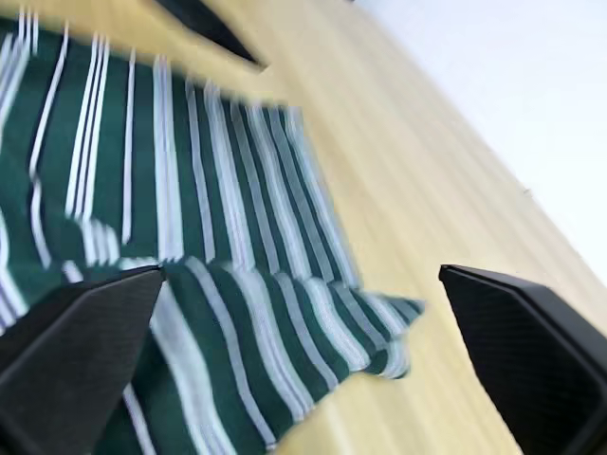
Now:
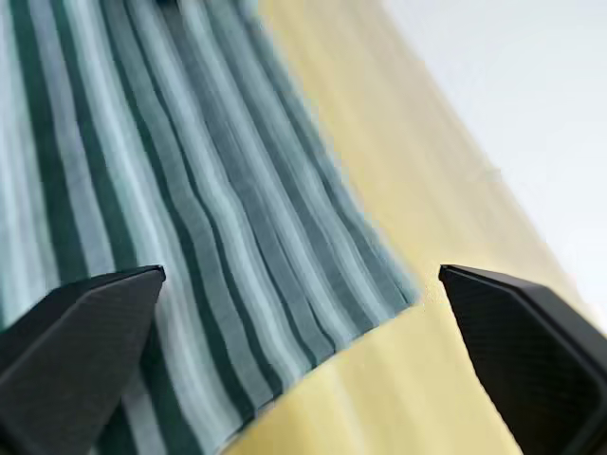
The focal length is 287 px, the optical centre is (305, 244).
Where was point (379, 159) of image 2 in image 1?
[393, 202]
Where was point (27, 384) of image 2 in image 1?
on the gripper
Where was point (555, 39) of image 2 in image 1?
[579, 57]
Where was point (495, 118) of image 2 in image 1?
[519, 139]
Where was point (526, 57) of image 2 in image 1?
[550, 76]
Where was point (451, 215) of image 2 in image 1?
[472, 252]
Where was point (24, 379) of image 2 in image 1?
on the gripper
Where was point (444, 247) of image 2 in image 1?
hidden
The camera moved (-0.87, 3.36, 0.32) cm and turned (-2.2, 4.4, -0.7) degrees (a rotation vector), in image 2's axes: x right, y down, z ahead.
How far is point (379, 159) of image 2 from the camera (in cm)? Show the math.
In image 1: (393, 202)
Lens distortion: small
Without the rotation = (393, 202) rotated by (2.2, -4.4, 0.7) degrees = (370, 193)
Disparity in y = 193 - 159 = 34 px
Pixels from centre = 193 - 244 = -51 px
Depth = (focal length · move down - pixels from centre · move ahead) / disparity = (287 · 3.36 - (-51) · 0.32) / 34 = (964.32 - (-16.32)) / 34 = 980.64 / 34 = 28.8 cm
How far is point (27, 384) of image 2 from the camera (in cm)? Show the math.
In image 1: it moves with the camera, so can't triangulate
Depth ≈ 4.7 cm
